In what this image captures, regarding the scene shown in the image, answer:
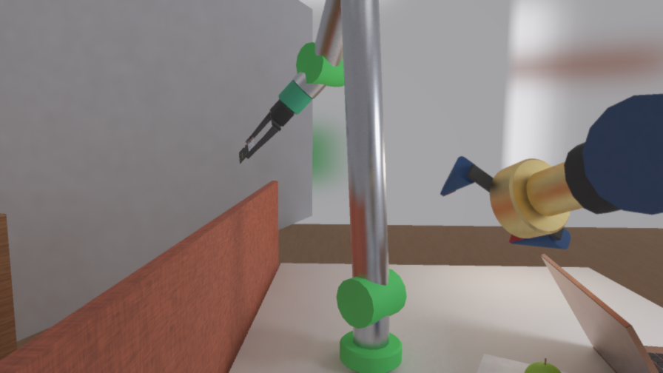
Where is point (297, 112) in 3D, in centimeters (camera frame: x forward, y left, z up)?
(100.6, 7.8, 16.7)

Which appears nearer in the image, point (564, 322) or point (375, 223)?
point (375, 223)

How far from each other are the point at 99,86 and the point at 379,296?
2416 mm

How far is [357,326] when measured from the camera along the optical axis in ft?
2.536

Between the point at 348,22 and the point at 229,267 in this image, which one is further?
the point at 229,267

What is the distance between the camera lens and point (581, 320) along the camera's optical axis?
0.834m

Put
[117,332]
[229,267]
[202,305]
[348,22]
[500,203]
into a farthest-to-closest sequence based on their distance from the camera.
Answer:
[229,267], [348,22], [202,305], [500,203], [117,332]

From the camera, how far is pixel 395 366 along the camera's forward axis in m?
0.781

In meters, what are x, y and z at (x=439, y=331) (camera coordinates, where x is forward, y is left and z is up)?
(0.941, -0.229, -0.308)

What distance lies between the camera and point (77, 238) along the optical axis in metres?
2.468

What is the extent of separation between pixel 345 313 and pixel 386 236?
156mm

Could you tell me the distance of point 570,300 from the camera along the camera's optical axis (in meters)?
0.821

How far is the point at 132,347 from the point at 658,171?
47.2cm

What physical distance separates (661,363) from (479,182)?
2.037 feet

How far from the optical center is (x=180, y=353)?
22.14 inches

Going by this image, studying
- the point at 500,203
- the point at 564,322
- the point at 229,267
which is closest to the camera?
the point at 500,203

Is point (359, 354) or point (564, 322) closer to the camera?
point (359, 354)

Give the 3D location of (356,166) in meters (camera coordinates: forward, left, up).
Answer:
(0.765, -0.043, 0.034)

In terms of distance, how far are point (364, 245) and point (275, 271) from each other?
666 mm

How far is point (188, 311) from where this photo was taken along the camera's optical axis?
591 millimetres

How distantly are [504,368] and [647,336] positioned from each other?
14.75 inches

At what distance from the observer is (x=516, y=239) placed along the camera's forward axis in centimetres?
54.1

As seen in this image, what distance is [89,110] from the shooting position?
250.3 cm
